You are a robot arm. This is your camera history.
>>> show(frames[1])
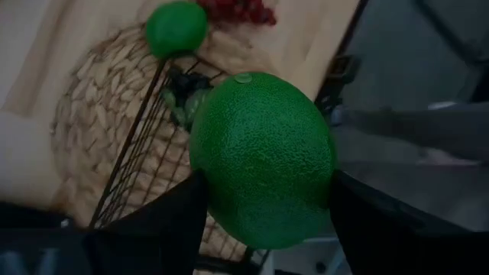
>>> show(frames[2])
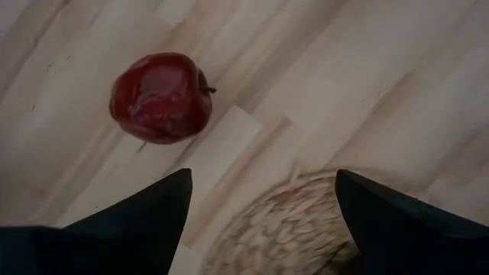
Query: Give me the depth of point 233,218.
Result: 31 centimetres.
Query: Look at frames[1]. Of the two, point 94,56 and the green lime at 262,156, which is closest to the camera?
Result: The green lime at 262,156.
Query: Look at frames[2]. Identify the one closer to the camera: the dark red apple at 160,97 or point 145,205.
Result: Point 145,205.
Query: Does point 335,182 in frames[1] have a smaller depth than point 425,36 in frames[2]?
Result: Yep.
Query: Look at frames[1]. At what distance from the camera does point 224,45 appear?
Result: 39 centimetres.
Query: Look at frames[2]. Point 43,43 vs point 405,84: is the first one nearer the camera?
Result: Yep.
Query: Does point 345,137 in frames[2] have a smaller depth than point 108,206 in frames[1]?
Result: Yep.
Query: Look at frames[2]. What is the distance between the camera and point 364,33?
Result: 27 centimetres.
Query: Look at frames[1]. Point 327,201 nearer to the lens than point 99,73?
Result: Yep.
